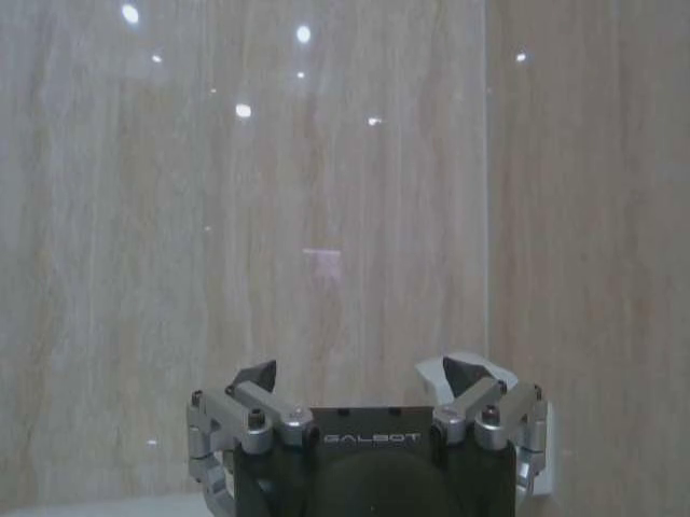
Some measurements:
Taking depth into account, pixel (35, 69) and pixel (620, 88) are 775 mm apart.
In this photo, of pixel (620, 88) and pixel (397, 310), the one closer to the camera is pixel (620, 88).
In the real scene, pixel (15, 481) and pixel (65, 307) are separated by 189 mm, point to point.
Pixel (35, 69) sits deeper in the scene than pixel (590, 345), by 120 mm.
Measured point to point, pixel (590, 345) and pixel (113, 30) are 738 mm apart.
